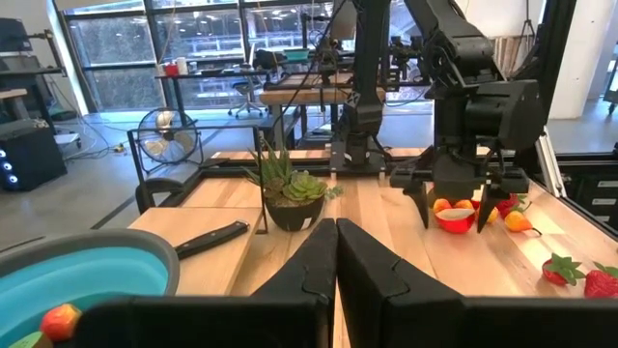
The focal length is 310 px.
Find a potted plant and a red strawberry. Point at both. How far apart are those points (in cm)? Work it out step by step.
Potted plant: at (296, 192), depth ≈ 50.3 cm
Red strawberry: at (561, 272), depth ≈ 37.0 cm
Difference in the image plane ≈ 33.4 cm
Depth difference = 50.3 − 37.0 = 13.3 cm
Distance = √(difference in the image plane² + depth difference²) = √(33.4² + 13.3²) = 36.0 cm
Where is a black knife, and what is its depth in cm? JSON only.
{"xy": [203, 243], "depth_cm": 40.5}
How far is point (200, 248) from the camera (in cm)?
40.1
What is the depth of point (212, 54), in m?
4.000
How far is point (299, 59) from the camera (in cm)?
254.5
